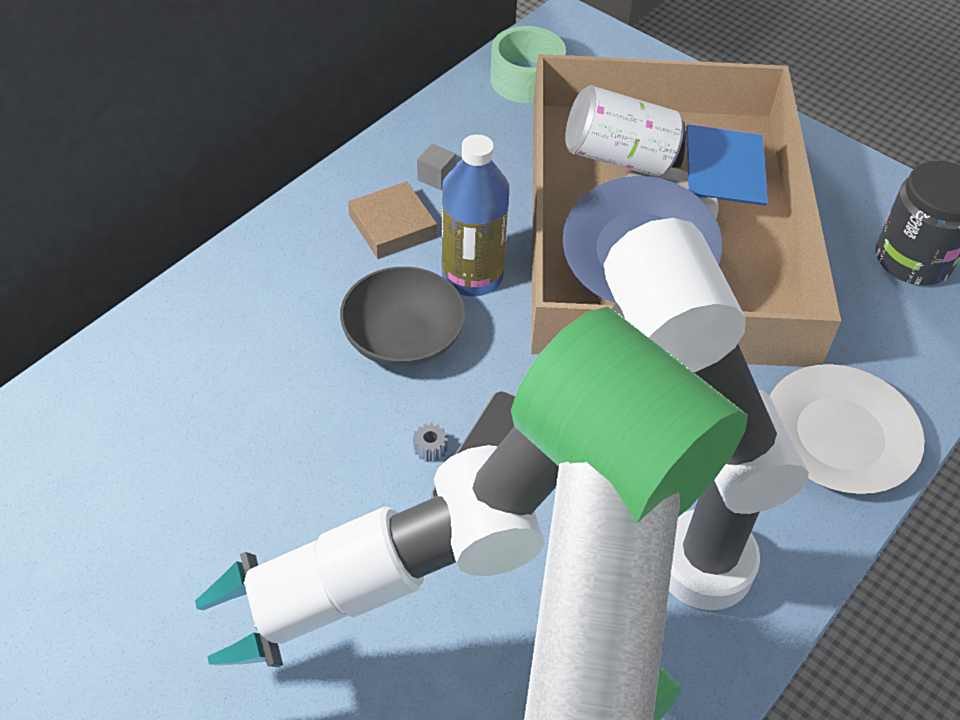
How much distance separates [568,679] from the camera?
0.467m

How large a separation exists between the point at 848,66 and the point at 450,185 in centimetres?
181.8

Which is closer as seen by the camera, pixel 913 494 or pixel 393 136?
pixel 913 494

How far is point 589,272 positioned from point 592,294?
0.050m

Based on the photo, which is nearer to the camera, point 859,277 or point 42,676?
point 42,676

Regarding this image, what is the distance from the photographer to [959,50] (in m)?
2.702

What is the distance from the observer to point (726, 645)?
3.268 ft

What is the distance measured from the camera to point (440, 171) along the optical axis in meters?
1.312

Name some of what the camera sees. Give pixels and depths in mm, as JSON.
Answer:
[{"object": "can", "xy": [624, 131], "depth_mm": 1216}, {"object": "jar", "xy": [923, 226], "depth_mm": 1199}]

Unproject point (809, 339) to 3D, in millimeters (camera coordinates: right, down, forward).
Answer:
(330, -21, 1155)

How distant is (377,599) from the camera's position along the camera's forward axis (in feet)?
2.788

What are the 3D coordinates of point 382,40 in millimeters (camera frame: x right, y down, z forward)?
(-124, -407, 1468)

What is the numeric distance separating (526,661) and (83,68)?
0.700 m

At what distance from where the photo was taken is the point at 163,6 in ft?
3.785

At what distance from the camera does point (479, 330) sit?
3.958 feet

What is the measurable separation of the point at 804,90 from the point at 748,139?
140.5cm

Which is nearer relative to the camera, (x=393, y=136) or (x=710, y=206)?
(x=710, y=206)

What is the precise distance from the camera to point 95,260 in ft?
4.175
